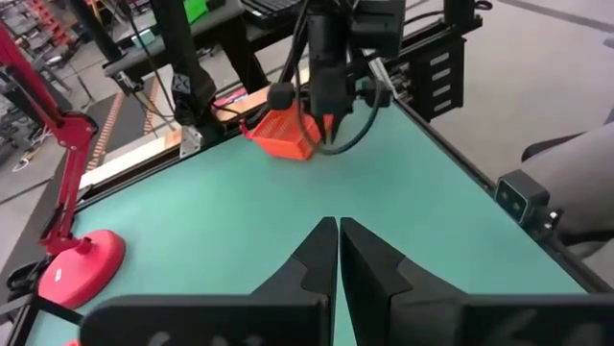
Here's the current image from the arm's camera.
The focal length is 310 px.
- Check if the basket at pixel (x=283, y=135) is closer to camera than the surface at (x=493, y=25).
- Yes.
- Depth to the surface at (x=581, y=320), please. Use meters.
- I'd estimate 0.035 meters.
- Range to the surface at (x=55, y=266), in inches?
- Close to 21.5 inches.
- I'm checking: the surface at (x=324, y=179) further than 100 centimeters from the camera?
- No.
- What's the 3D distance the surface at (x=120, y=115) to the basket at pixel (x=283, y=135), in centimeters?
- Around 333.0 centimeters.
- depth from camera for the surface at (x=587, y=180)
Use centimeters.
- Approximately 45.1 centimeters.
